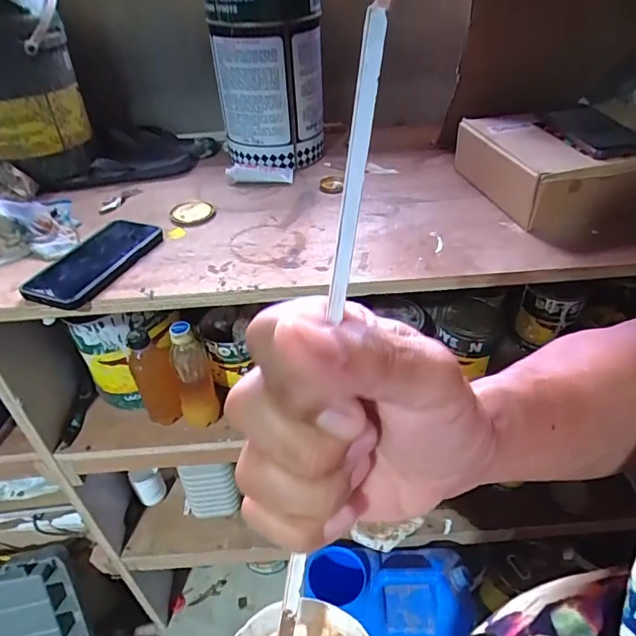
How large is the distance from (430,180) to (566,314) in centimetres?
33.7

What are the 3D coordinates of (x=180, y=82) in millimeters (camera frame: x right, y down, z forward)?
(-226, -387, 784)

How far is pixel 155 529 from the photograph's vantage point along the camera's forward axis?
1022 mm

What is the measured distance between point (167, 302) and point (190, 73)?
446 millimetres

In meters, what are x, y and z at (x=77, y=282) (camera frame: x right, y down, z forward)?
(-0.271, -0.040, 0.537)

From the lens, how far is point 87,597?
118.6cm

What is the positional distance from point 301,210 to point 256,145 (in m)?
0.15

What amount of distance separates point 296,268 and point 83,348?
363mm

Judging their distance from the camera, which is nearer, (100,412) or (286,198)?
(286,198)

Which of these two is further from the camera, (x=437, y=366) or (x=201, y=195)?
(x=201, y=195)

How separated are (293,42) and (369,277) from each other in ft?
1.25

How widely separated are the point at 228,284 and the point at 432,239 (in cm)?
25.9

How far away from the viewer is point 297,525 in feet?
0.58

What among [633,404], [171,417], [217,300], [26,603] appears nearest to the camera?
[633,404]

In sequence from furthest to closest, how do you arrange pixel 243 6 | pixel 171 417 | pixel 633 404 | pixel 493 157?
pixel 171 417, pixel 493 157, pixel 243 6, pixel 633 404

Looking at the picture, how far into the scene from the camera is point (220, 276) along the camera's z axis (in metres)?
0.54

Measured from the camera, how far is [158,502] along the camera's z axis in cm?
104.6

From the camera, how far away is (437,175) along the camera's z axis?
73.4 centimetres

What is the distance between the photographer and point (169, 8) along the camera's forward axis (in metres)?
0.69

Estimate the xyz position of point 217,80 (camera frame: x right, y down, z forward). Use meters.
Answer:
(-0.154, -0.363, 0.728)

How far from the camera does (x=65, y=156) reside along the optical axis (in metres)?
0.74

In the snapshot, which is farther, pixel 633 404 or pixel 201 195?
pixel 201 195

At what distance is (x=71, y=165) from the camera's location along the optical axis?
0.75 m
